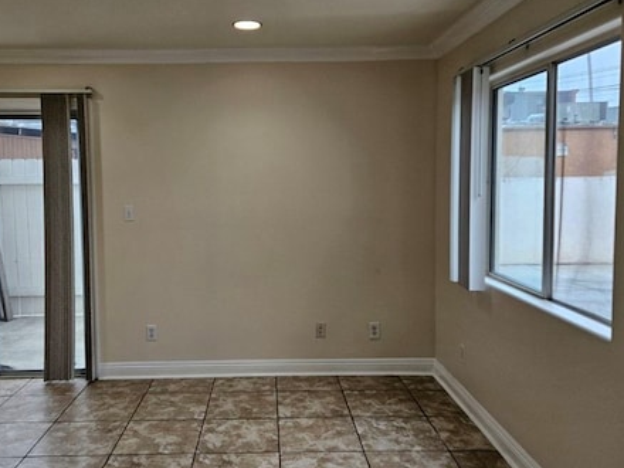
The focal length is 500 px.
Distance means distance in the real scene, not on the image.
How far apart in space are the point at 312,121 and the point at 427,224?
3.87 ft

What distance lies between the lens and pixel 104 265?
3.70 metres

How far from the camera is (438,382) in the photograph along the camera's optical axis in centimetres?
386

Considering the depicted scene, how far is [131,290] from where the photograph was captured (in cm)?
375

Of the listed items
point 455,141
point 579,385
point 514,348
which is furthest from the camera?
point 455,141

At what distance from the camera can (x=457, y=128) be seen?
3379 millimetres

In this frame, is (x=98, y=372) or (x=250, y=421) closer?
(x=250, y=421)

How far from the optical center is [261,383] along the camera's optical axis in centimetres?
378

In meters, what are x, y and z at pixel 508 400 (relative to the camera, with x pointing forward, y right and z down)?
(2.83, 1.04, 0.89)

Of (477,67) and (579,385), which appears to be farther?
(477,67)

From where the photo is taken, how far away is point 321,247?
3.87 metres

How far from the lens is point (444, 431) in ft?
10.2

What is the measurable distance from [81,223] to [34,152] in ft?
2.21

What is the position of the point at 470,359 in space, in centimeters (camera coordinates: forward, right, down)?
(335, 100, 80)

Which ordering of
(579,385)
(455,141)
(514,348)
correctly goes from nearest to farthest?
1. (579,385)
2. (514,348)
3. (455,141)

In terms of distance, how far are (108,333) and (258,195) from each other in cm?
158

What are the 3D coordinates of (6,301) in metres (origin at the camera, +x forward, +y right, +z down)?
(3.73, -2.39, 0.53)

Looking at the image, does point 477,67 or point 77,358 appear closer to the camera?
point 477,67

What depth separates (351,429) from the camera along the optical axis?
3.10 meters

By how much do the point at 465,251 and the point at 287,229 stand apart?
51.6 inches

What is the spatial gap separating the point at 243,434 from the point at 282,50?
2.63 m

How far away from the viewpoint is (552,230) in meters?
2.50

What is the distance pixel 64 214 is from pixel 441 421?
2938 millimetres
